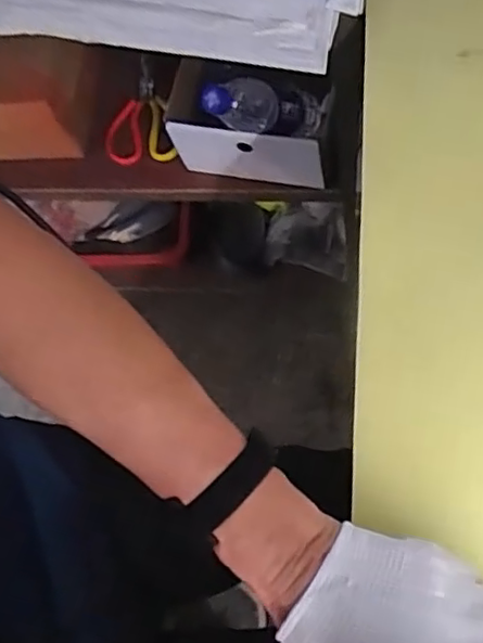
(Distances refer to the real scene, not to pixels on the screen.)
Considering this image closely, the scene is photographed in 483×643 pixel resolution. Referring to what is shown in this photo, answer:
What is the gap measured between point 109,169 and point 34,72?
0.496 ft

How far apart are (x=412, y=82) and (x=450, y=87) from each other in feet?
0.116

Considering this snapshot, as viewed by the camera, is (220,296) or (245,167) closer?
(245,167)

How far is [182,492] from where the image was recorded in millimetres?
357

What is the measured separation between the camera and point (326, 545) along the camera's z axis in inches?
14.16

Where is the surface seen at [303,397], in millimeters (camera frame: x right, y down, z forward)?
(121, 146, 1242)

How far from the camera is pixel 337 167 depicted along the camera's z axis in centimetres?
82.4

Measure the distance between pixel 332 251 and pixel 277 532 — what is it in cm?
87.3

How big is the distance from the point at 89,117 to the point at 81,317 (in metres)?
0.655

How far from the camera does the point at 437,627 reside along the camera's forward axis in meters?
0.329

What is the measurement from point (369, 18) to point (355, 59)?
0.039 meters

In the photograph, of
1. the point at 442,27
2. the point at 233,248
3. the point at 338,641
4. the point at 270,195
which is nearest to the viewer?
the point at 338,641

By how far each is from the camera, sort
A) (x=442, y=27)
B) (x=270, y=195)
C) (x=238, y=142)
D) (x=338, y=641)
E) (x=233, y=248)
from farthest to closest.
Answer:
(x=233, y=248) → (x=270, y=195) → (x=238, y=142) → (x=442, y=27) → (x=338, y=641)

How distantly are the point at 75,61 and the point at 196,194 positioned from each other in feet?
0.729

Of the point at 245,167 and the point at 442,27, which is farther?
the point at 245,167

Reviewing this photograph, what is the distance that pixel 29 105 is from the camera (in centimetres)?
88.8

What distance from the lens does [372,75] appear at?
61.8 cm

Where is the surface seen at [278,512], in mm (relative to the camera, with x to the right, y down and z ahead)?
(21, 107, 363)

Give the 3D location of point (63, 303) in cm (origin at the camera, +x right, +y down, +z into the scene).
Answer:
(-8.8, -0.9, 34.6)

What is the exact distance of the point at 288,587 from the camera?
35.3 centimetres

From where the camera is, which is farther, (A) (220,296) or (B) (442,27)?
(A) (220,296)

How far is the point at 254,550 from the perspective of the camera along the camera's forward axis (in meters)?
0.353

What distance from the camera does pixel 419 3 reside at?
59.7cm
